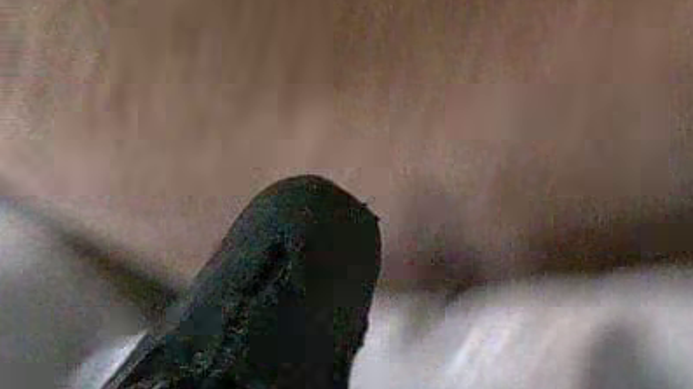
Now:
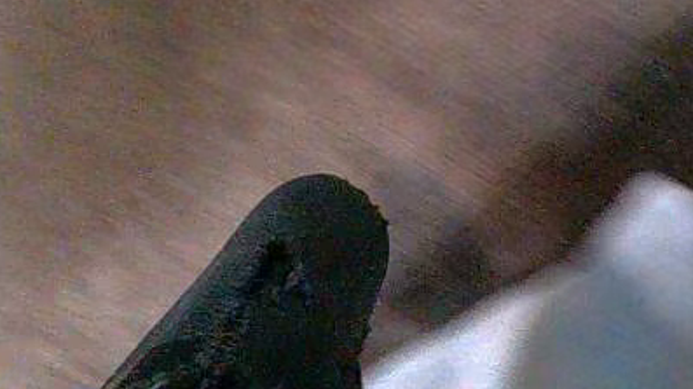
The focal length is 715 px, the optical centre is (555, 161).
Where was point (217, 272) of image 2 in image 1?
on the gripper
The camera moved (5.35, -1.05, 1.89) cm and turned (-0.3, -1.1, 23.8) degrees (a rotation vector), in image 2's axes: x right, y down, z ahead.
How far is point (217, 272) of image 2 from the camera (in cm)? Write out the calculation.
Same point in image 1: it moves with the camera, so can't triangulate
Estimated depth ~ 7.4 cm
